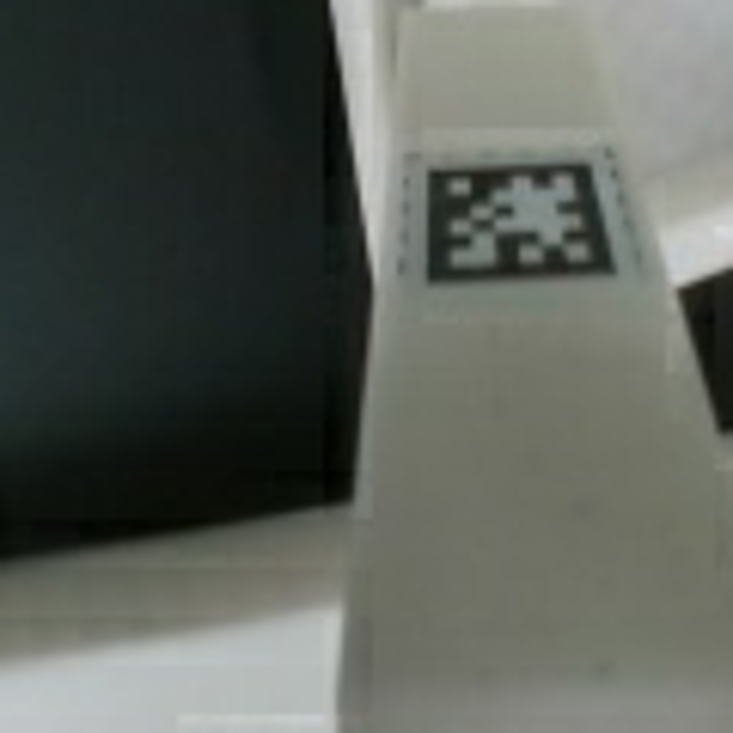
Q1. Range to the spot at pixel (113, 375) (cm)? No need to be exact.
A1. 22 cm

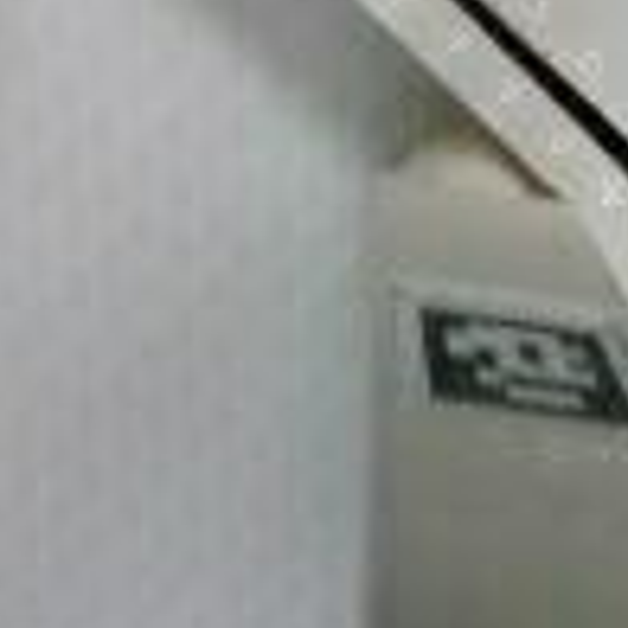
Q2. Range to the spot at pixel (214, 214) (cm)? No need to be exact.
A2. 18 cm

